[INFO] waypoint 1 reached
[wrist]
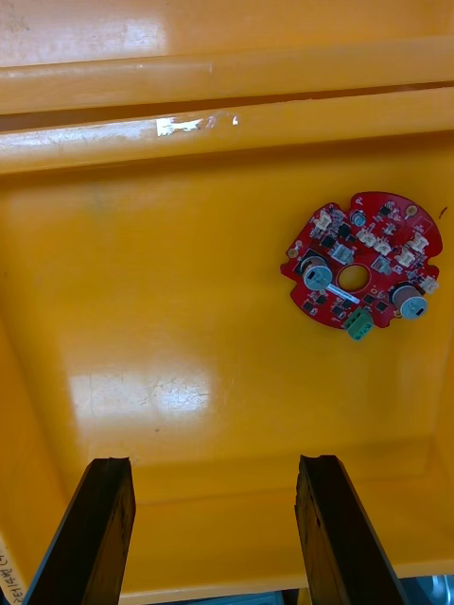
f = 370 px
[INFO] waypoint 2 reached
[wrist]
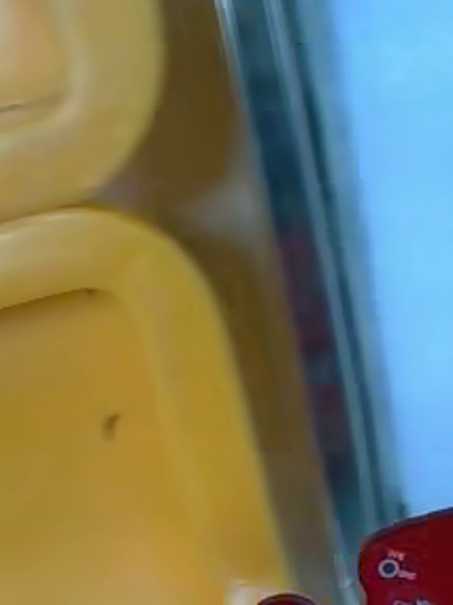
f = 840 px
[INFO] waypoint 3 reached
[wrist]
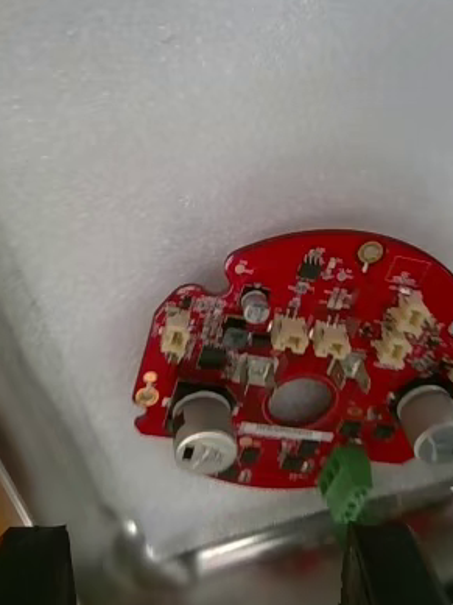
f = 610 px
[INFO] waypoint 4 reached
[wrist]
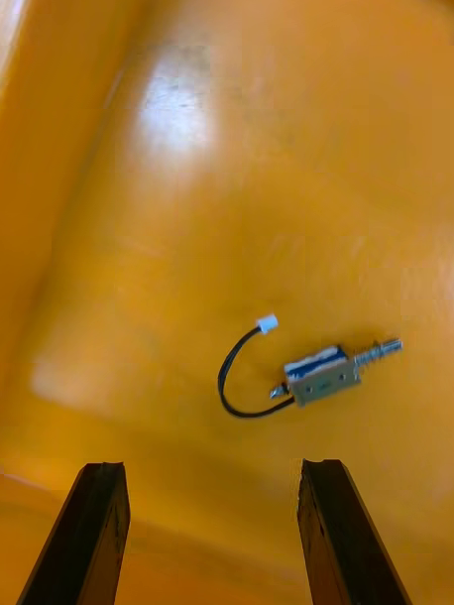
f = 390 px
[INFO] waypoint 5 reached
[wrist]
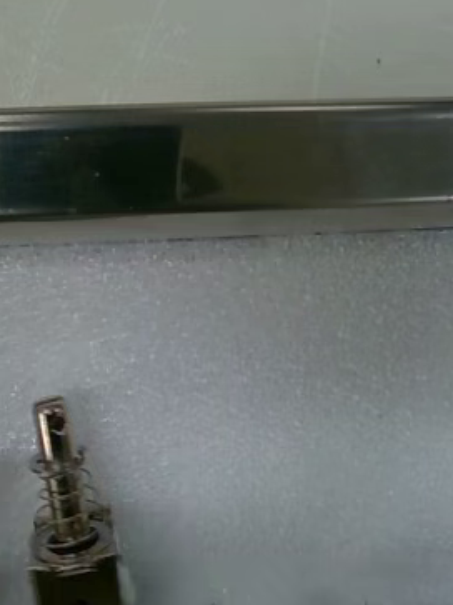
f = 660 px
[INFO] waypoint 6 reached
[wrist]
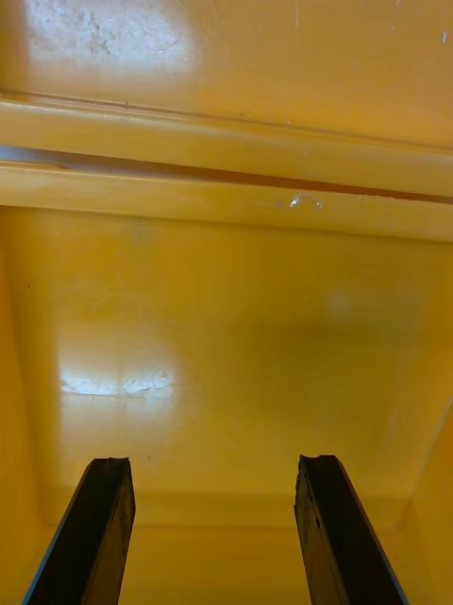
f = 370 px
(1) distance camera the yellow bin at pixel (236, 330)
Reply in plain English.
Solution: The yellow bin at pixel (236, 330) has a depth from the camera of 23.4cm.
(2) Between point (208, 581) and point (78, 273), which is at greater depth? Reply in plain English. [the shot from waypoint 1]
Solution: Measured from the camera, the farther of point (208, 581) and point (78, 273) is point (208, 581).
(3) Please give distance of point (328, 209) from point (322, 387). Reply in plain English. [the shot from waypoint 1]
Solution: In the real scene, point (328, 209) and point (322, 387) are separated by 13.1cm, point to point.
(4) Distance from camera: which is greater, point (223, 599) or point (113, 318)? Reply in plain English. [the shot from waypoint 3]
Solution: Of the pair point (223, 599) and point (113, 318), the one farther out is point (223, 599).
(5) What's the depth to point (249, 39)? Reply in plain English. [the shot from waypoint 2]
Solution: Looking through the camera, point (249, 39) is about 20.1cm away.
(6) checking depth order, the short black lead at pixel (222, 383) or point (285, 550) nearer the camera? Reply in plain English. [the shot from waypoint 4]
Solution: In the comparison between the short black lead at pixel (222, 383) and point (285, 550), the closer to the camera is the short black lead at pixel (222, 383).
